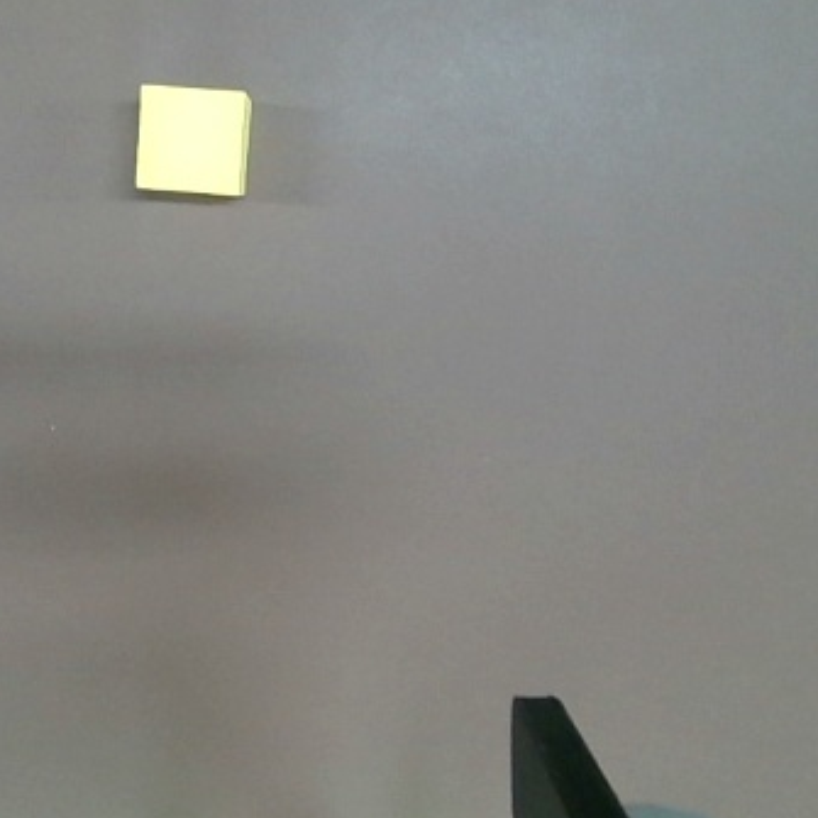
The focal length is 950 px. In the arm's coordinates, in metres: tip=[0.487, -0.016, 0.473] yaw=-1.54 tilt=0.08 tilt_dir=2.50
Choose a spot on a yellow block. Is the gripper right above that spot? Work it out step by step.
Yellow block: at (189, 125)
Spot straight below the gripper: (309, 333)
Gap right in the image ≈ -0.067 m
Gap up in the image ≈ 0.132 m
Image right, in the arm's axes = (cos(yaw), sin(yaw)) = (cos(-1.54), sin(-1.54)) = (0.031, -1.000)
Image up, in the arm's axes = (-sin(yaw), cos(yaw)) = (1.000, 0.031)
Move = gap right · image right + gap up · image up = -0.067 · (0.031, -1.000) + 0.132 · (1.000, 0.031) = (0.130, 0.071) m
New position = tip + move = (0.487, -0.016) + (0.130, 0.071) = (0.617, 0.055) m
Length of the move = √(0.130² + 0.071²) = 0.148 m
Lined up (within 0.02 m)? 0.148 ≥ 0.02, so no
